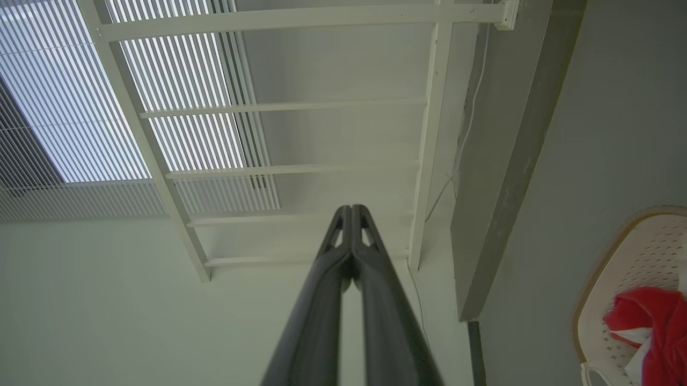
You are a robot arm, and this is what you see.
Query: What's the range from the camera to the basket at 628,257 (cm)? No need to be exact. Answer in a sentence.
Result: In camera coordinates, the basket at 628,257 has a depth of 33 cm.
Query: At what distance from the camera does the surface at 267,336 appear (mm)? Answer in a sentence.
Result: The camera is separated from the surface at 267,336 by 990 mm.
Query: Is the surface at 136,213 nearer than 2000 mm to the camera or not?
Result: Yes.
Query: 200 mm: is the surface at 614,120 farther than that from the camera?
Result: Yes.
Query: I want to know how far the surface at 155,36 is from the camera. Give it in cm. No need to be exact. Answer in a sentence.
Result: In this image, the depth of the surface at 155,36 is roughly 63 cm.
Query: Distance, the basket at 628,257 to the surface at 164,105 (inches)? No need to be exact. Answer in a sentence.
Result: A string stretched from the basket at 628,257 to the surface at 164,105 would measure 43 in.
